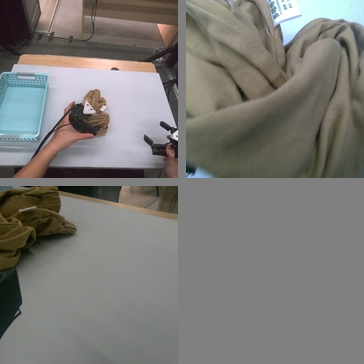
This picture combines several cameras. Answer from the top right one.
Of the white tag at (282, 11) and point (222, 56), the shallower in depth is point (222, 56).
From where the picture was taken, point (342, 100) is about 7.4 centimeters away.
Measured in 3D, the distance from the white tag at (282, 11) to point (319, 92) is 17.4 centimeters.
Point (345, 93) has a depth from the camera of 7.5 centimeters.
